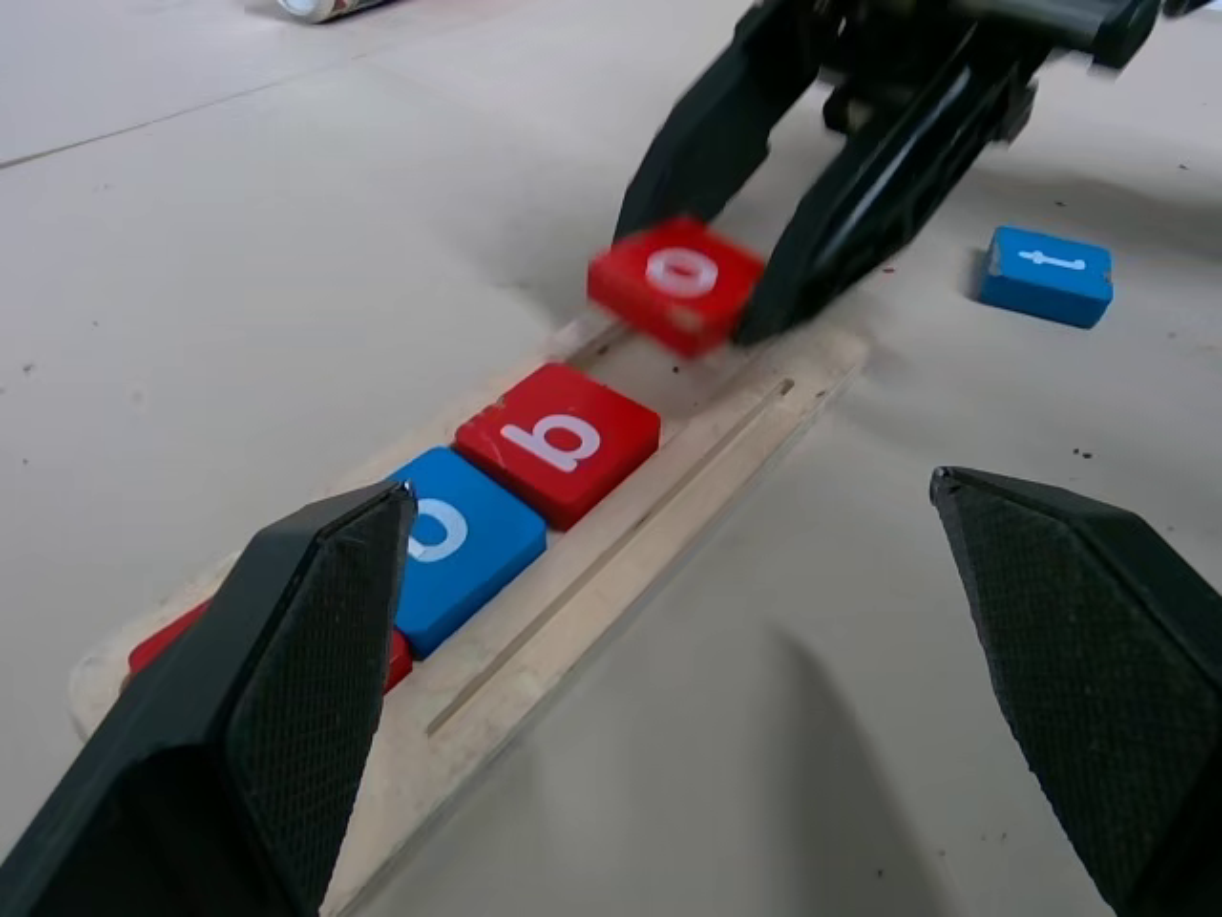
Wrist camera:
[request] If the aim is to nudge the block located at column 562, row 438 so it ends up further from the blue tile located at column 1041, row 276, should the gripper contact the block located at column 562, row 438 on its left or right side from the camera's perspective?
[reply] right
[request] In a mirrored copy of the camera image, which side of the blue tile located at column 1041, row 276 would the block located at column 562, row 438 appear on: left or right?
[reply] right
